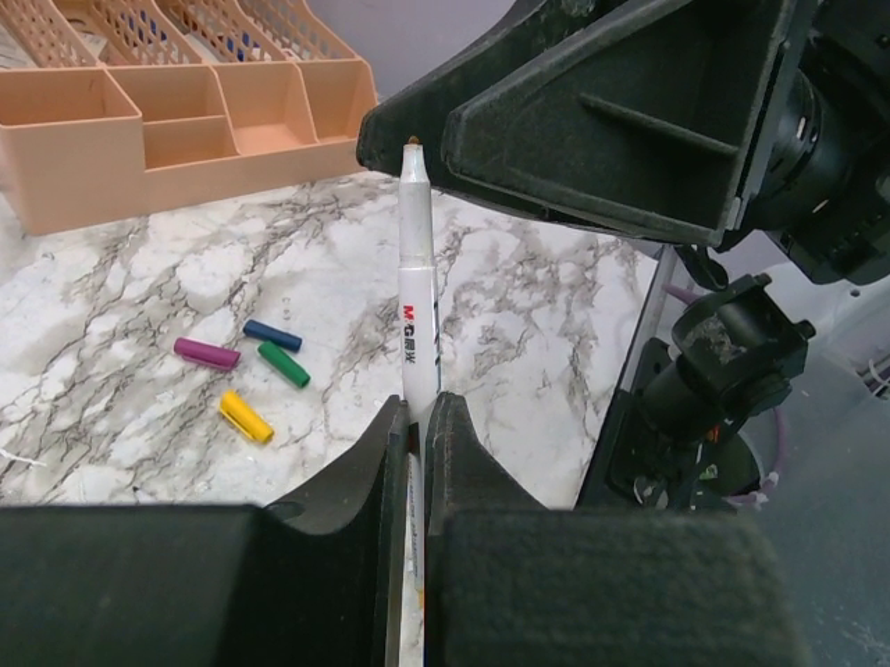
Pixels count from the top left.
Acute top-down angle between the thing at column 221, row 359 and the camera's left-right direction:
6 degrees
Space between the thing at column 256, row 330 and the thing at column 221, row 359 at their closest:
2.3 cm
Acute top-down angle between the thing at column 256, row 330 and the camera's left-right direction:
9 degrees
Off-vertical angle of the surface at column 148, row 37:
2 degrees
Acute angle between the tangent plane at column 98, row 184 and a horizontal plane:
89 degrees
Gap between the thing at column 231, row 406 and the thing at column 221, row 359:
2.3 cm
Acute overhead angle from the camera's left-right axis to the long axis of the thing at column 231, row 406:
34 degrees
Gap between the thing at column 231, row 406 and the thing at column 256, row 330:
5.4 cm
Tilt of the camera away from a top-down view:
46 degrees
